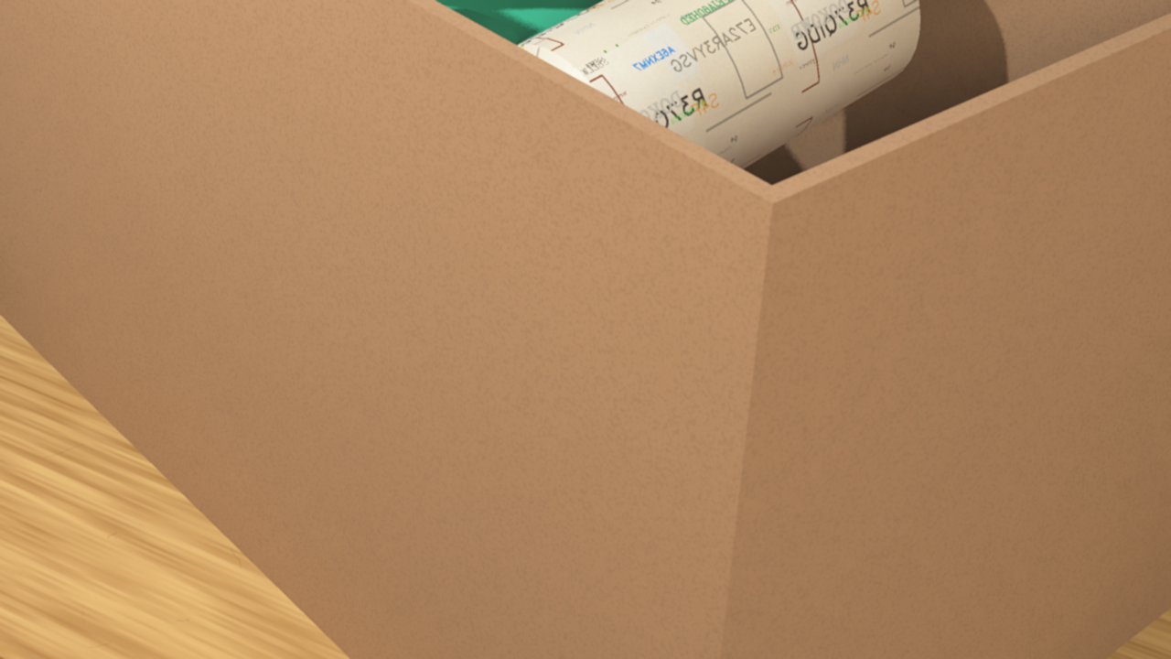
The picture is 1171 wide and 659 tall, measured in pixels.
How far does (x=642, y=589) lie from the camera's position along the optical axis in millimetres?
372

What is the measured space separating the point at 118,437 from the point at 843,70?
0.27m

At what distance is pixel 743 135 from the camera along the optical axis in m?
0.51

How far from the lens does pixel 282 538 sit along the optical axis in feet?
1.69

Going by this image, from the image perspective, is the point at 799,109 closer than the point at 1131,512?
No

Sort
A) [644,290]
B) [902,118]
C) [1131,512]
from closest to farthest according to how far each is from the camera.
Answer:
[644,290] < [1131,512] < [902,118]

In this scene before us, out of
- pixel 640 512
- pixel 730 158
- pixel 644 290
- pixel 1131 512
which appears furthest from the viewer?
pixel 730 158

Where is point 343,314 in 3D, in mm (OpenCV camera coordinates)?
(-61, -4, 434)

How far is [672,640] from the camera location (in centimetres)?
37.0

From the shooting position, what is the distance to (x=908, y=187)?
32.4cm

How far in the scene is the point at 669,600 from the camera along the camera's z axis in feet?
1.20

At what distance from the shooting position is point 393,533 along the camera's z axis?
17.94 inches

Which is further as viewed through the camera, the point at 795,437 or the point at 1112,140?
the point at 1112,140

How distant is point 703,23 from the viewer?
498 millimetres

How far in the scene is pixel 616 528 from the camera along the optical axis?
37.2 centimetres

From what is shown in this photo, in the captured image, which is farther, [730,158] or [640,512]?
[730,158]

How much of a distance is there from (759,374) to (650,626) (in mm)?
81

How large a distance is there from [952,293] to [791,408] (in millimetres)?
47

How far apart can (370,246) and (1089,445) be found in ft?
0.61

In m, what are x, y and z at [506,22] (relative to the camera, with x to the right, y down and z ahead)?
(-0.028, -0.107, 0.602)

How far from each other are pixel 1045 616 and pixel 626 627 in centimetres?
14.6

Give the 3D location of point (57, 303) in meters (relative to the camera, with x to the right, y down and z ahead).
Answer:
(-0.181, -0.009, 0.594)

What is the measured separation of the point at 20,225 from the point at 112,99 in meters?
0.12
